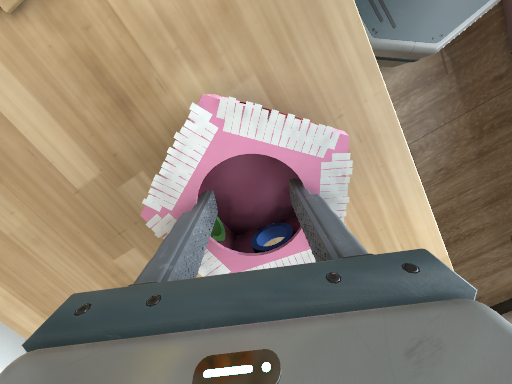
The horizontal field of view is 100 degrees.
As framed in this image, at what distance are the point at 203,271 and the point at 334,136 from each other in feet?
0.523

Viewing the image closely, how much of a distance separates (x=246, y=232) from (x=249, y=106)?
0.609 feet

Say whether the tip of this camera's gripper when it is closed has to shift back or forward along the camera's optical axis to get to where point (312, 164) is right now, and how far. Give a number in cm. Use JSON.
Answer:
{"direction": "back", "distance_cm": 4.3}

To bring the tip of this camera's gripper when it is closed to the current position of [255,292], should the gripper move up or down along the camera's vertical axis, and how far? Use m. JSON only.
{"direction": "down", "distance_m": 0.027}

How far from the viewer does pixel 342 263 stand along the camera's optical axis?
0.074 metres

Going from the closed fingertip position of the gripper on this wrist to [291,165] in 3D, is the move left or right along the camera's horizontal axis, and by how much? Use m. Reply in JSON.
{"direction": "right", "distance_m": 0.031}

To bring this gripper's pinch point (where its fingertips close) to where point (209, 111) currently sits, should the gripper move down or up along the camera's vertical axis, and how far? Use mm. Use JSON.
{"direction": "up", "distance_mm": 60}

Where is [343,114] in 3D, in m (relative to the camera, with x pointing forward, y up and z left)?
(0.248, 0.089, -0.101)

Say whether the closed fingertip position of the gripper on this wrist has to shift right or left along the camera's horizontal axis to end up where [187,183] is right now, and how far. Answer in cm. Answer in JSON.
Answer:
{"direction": "left", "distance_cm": 5.0}

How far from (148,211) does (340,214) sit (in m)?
0.158

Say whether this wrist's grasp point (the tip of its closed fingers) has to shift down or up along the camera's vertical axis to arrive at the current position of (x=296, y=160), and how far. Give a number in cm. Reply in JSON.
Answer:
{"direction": "up", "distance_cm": 2.8}

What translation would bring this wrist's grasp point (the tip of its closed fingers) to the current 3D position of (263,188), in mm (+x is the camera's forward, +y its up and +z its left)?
(65, 8, -13)

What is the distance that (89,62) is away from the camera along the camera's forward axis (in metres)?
0.226

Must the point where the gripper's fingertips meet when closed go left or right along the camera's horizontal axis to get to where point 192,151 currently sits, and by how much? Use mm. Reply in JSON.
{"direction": "left", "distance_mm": 44}

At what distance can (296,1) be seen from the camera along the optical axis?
0.211 meters

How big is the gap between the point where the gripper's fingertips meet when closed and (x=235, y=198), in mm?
73

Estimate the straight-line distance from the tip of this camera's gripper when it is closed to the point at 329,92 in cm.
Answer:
14.6

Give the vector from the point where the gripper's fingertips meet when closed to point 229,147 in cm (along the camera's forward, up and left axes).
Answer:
(-4.8, 3.7, 1.6)

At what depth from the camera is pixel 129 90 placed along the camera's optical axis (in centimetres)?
23.6

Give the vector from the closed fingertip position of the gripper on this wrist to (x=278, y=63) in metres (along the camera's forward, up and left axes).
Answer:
(0.021, 0.140, -0.027)
